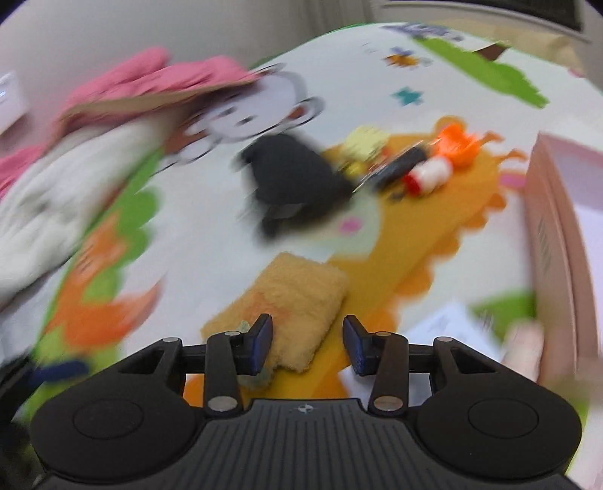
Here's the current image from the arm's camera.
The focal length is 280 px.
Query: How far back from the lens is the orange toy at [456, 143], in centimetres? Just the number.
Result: 23.7
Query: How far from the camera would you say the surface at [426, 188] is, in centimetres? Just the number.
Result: 23.0
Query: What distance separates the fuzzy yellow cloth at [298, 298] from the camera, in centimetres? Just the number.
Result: 15.6
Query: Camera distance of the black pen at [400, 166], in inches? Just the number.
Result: 9.1
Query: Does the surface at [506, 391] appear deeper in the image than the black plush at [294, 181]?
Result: No.
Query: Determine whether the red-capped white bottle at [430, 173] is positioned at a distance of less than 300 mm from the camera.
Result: Yes.
